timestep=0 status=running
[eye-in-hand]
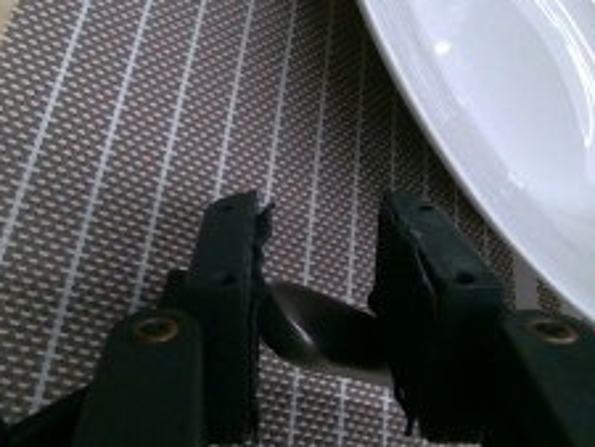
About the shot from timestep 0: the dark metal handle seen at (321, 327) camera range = 9.1 centimetres.
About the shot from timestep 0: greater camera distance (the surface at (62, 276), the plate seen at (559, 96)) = The plate seen at (559, 96).
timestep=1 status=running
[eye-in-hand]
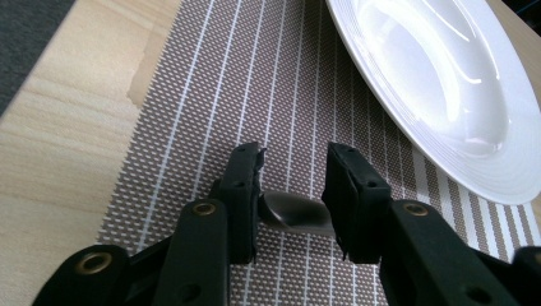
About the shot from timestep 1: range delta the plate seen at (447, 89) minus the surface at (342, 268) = 9.2 centimetres.
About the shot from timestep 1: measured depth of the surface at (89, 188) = 8.5 centimetres.
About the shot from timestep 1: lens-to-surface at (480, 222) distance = 18.6 centimetres.
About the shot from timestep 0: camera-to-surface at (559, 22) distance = 23.9 centimetres.
